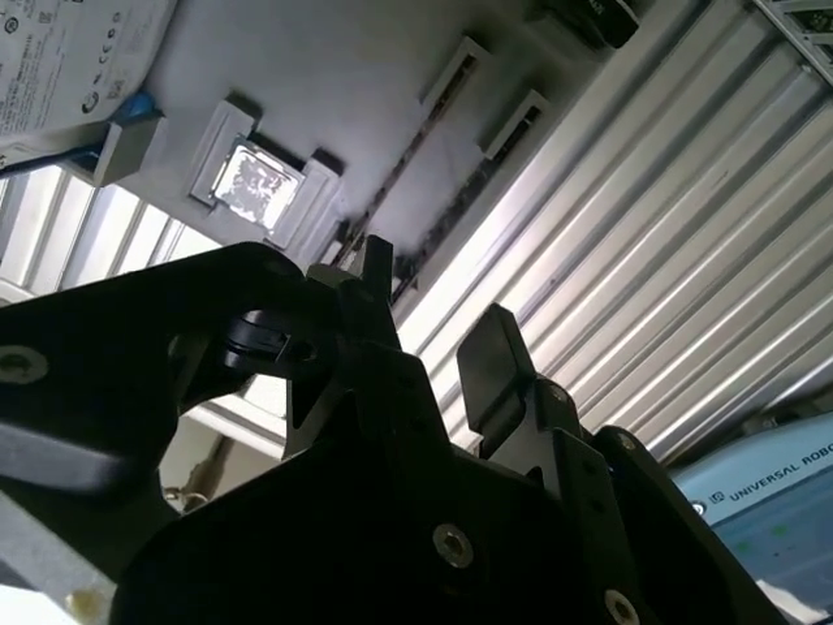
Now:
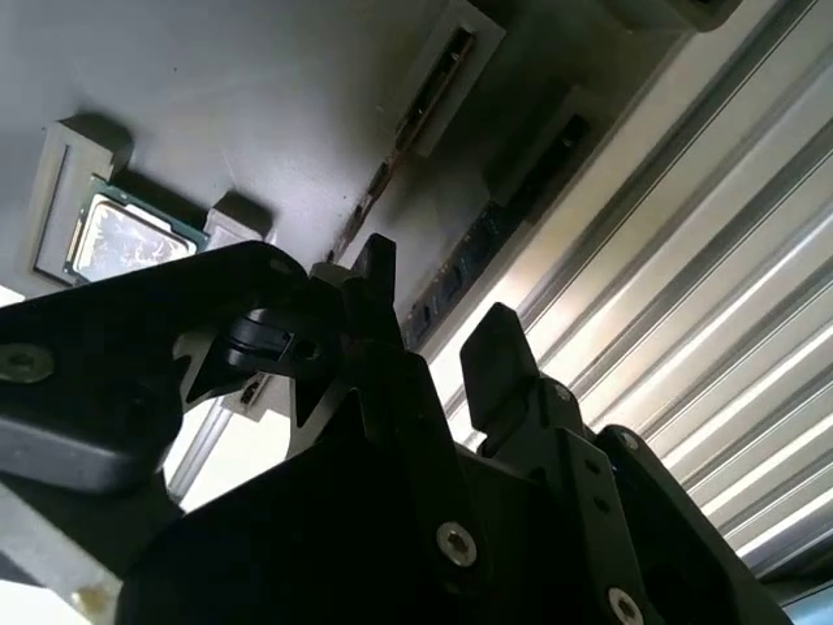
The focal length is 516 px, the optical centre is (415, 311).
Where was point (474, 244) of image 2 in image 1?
[472, 186]
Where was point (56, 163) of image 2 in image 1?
[218, 125]
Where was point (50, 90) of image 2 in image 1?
[217, 81]
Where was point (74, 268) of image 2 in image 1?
[216, 194]
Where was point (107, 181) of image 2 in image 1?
[246, 138]
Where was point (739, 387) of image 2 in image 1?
[650, 300]
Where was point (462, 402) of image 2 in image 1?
[460, 307]
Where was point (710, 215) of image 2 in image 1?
[623, 176]
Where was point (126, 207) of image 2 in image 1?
[257, 154]
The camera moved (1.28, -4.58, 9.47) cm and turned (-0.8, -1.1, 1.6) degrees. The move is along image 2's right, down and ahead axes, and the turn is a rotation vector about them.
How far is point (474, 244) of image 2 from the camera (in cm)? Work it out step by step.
Same point in image 1: (472, 186)
Lens distortion: small
Corrected for the turn = (472, 186) rotated by (0.8, 1.1, -1.6) degrees = (479, 176)
Disparity in y = 176 - 244 = -68 px
Pixels from centre = 176 - 311 = -135 px
Depth = (focal length * move down - pixels from centre * move ahead) / disparity = (516 * (-4.58) - (-135) * 9.47) / (-68) = (-2363.28 - (-1278.45)) / (-68) = -1084.83 / (-68) = 16.0 cm
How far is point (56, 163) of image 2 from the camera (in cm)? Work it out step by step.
Same point in image 1: (218, 125)
Lens distortion: small
Corrected for the turn = (218, 125) rotated by (0.8, 1.1, -1.6) degrees = (223, 124)
Disparity in x = 223 - 56 = 167 px
Pixels from centre = 223 - 415 = -192 px
Depth = (focal length * move right - pixels from centre * move ahead) / disparity = (516 * 1.28 - (-192) * 9.47) / 167 = (660.48 - (-1818.24)) / 167 = 2478.72 / 167 = 14.8 cm
